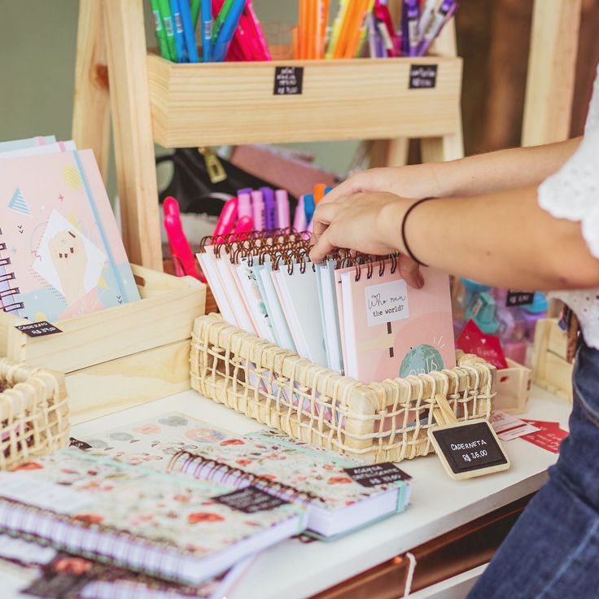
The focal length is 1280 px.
1. what is distance of the pink notebook cover seen at (x=396, y=324) to the camera
I need it in mm. Leave out the unit.
1141
2. Checking: how far is the black chalkboard price tag seen at (x=469, y=449) from my camera right now in mm? Leave out the unit.
1109
3. The pink pen seen at (x=179, y=241) is how far from the camera in mm? Leave out the unit.
1313
4. Could you tell me how far apart the black chalkboard price tag seen at (x=469, y=449) and point (x=253, y=213) really are in mm? Leave out the unit.
399
5. Give me the depth of the wooden crate seen at (x=303, y=112). I need it in mm. Leave out the unit.
1359
6. Work out how much farther point (x=253, y=213) lies from the camera than the wicker basket seen at (x=332, y=395) does. I need it in mm. Leave out the unit.
270
7. How far is point (x=181, y=418) from me, looking through this camera in mm? Leave out the unit.
1189
8. Find the distance between the wooden crate seen at (x=303, y=112) and point (x=392, y=483). I need it in mm. Leave out the unit.
493
